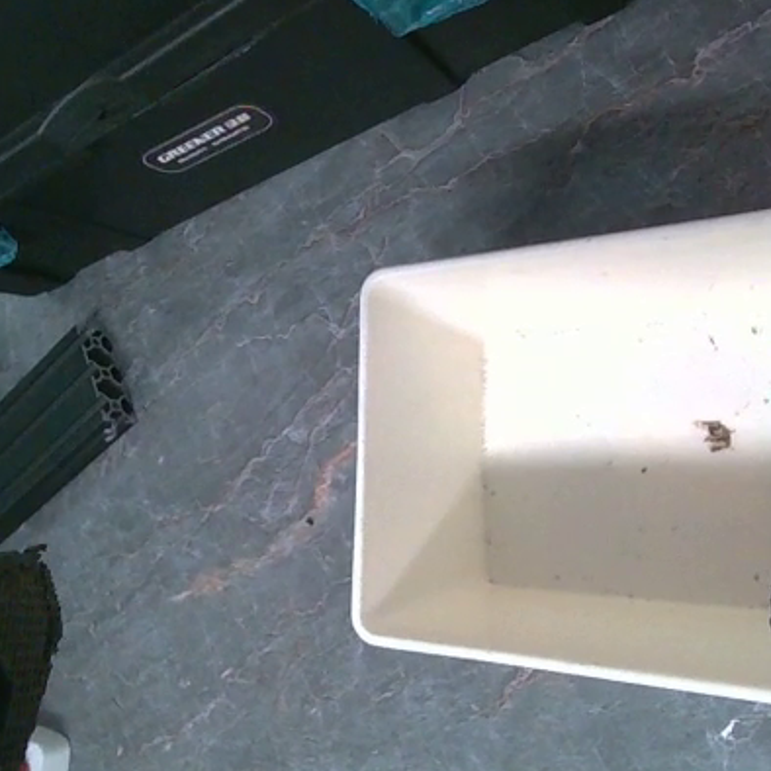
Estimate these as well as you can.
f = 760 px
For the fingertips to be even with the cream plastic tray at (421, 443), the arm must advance 12.9 centimetres.
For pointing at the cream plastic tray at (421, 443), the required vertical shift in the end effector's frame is down.
